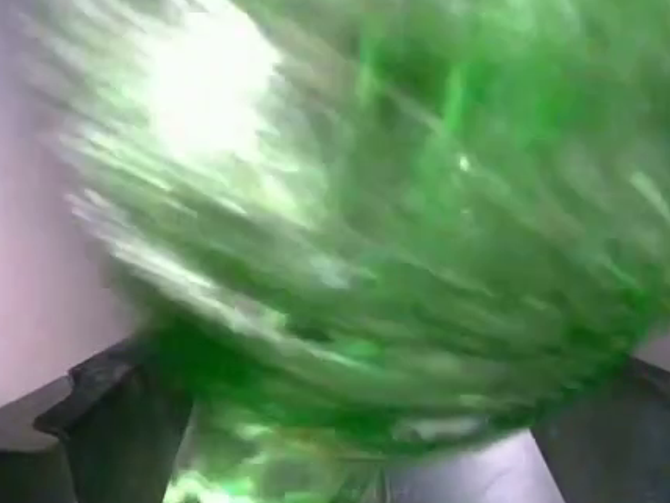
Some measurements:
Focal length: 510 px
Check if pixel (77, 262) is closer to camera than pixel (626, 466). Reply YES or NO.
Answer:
NO
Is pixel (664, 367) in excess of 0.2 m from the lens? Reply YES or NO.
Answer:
NO
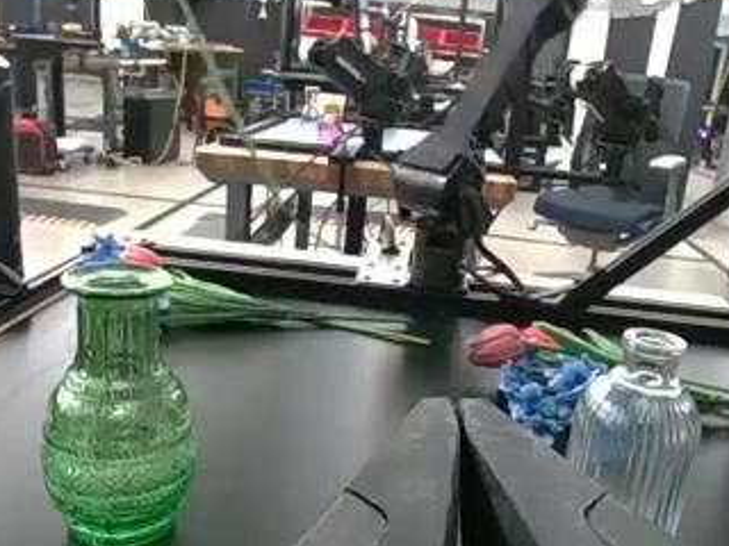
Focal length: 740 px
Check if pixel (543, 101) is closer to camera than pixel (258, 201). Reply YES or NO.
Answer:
YES
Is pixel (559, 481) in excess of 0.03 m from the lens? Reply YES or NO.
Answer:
YES
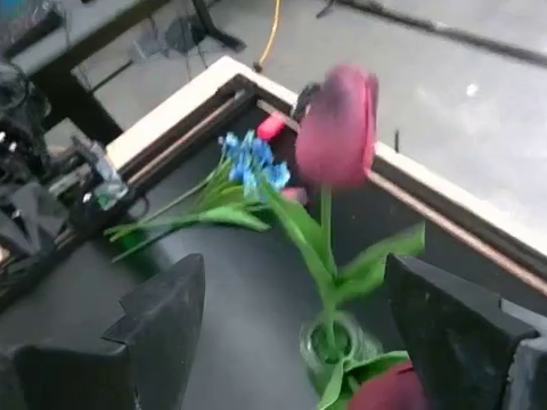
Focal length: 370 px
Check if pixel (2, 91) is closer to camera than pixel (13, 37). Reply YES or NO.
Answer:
YES
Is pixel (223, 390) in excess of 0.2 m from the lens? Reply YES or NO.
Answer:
YES
